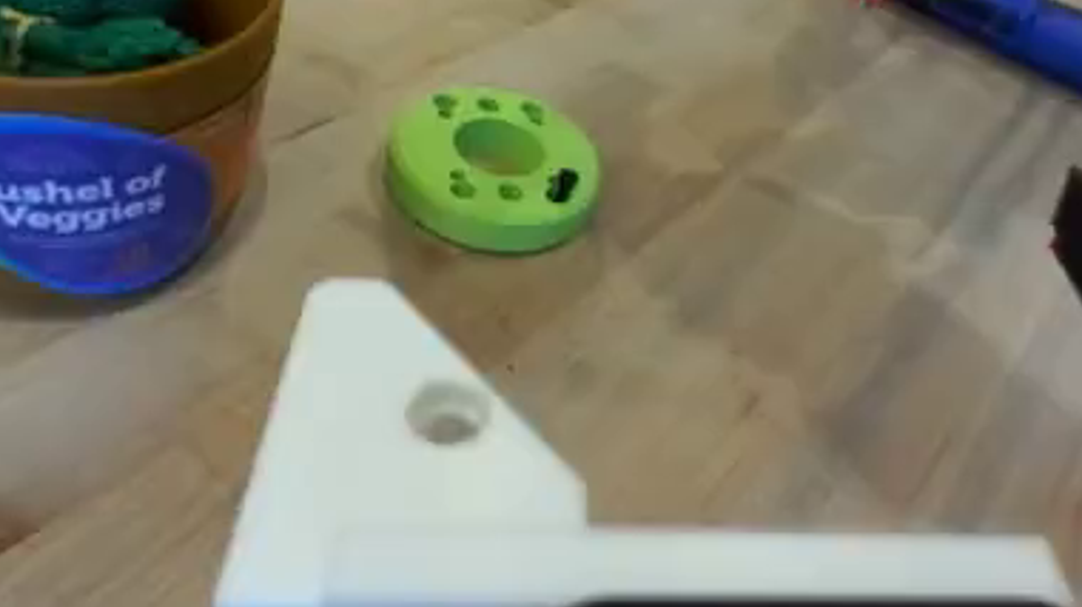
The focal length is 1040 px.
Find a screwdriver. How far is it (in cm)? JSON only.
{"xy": [1046, 32], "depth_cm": 63.5}
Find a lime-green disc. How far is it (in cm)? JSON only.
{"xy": [488, 158], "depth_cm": 44.3}
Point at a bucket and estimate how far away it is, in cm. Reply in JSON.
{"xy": [58, 180], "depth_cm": 28.9}
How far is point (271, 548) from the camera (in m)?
0.091
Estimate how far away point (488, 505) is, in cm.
9.5
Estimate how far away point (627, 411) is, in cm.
35.8
